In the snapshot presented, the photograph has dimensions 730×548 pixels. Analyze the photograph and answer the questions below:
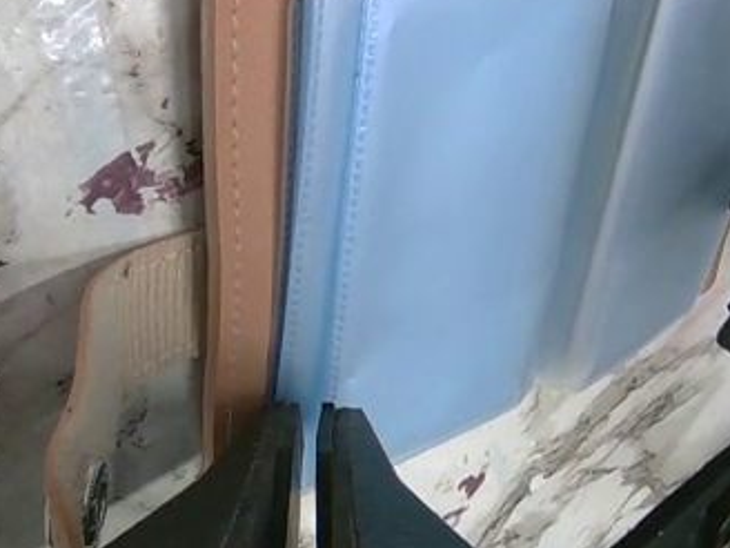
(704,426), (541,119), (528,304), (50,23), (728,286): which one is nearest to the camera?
(50,23)

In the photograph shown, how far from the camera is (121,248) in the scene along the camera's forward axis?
12.0cm

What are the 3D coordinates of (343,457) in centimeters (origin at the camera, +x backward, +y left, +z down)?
(-11.4, 0.3, 2.4)

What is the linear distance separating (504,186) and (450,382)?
41mm

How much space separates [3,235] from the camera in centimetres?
10.8

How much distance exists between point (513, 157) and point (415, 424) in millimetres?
55

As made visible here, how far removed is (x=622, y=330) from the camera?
202mm

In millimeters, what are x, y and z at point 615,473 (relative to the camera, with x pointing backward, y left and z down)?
(-281, -81, 65)

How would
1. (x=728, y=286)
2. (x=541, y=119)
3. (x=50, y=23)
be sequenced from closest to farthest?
(x=50, y=23) → (x=541, y=119) → (x=728, y=286)

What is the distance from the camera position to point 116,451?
0.444 ft

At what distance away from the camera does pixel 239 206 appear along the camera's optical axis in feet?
0.398

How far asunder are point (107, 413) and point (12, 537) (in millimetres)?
25

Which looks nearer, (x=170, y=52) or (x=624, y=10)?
(x=170, y=52)

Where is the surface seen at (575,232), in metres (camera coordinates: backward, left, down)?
(-0.175, -0.042, -0.008)

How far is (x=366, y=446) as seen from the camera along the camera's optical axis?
0.118 meters

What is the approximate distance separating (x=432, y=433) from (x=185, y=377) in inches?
2.28

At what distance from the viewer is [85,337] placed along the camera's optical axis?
0.383 ft

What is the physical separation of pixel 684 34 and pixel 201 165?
9.4cm

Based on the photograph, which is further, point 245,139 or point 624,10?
point 624,10

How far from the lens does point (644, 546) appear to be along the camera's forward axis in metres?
0.341

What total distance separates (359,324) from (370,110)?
0.123ft

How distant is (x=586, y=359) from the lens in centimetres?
19.5

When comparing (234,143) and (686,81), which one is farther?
(686,81)
